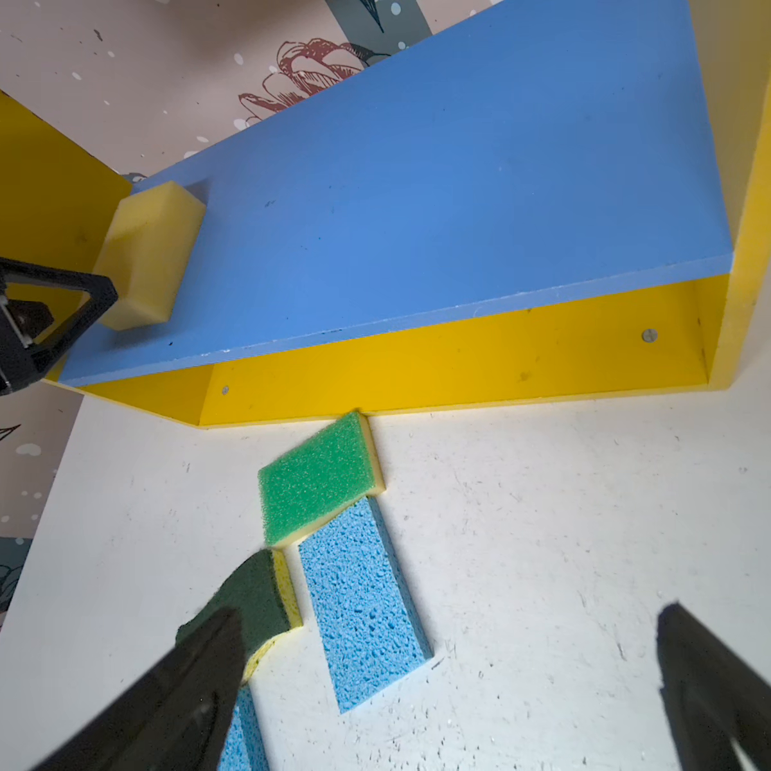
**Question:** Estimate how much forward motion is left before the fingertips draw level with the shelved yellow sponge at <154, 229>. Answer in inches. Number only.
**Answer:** 10.6

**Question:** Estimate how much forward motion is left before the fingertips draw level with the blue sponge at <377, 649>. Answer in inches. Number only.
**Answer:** 5.1

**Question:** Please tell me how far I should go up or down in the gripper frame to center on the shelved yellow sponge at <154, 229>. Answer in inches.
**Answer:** 1.5 up

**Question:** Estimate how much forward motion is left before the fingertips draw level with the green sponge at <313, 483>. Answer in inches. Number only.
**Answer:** 9.1

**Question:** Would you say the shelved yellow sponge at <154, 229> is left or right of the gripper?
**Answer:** left

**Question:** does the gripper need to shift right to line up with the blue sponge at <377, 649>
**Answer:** no

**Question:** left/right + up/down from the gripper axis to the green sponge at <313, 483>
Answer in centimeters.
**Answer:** 11.4 to the left, 15.3 down

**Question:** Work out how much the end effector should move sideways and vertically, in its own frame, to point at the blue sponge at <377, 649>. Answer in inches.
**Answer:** 1.9 to the left, 8.1 down

